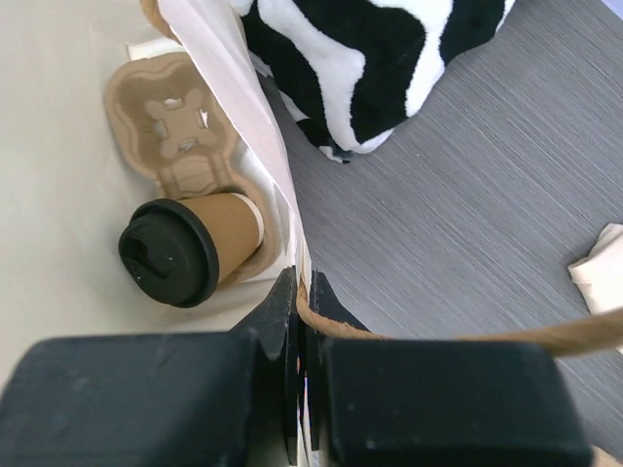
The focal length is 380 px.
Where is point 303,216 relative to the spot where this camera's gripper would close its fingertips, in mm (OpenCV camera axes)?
(-8, -36, 260)

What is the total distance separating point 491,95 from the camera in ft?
1.357

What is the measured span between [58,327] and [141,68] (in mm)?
221

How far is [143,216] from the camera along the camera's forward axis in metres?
0.278

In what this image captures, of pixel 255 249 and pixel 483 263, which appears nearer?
pixel 255 249

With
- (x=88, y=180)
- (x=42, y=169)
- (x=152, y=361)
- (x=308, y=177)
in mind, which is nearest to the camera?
(x=152, y=361)

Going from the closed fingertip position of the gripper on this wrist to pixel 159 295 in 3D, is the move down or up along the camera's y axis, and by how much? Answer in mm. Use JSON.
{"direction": "down", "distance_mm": 30}

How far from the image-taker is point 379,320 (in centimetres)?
41.0

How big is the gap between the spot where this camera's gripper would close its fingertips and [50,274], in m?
0.194

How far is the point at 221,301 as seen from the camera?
35.6 centimetres

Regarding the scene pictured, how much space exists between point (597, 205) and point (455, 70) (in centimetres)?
21.6

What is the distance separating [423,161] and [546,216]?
0.486ft

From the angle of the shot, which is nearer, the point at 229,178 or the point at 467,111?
the point at 229,178

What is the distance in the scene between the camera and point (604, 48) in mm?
416

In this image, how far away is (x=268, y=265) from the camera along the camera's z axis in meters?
0.357

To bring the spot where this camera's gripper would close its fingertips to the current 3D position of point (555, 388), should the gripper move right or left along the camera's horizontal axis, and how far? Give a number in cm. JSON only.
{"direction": "right", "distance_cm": 2.3}

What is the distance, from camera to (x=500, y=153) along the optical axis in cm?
41.4

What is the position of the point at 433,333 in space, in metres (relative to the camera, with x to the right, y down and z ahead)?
(0.130, 0.108, 0.411)

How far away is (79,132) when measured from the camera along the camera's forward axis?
11.42 inches

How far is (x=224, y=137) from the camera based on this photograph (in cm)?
34.8

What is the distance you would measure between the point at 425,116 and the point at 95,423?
0.432 m

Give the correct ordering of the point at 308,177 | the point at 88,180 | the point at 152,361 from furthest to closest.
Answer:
the point at 308,177 > the point at 88,180 > the point at 152,361

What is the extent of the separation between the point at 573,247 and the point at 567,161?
0.313ft

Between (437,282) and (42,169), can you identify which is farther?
(437,282)

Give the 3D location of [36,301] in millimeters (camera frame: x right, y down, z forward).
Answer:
(-172, 42, 234)

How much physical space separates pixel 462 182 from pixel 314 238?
17.2cm

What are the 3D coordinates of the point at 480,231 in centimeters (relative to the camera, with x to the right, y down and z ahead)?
(18.2, -0.2, 41.3)
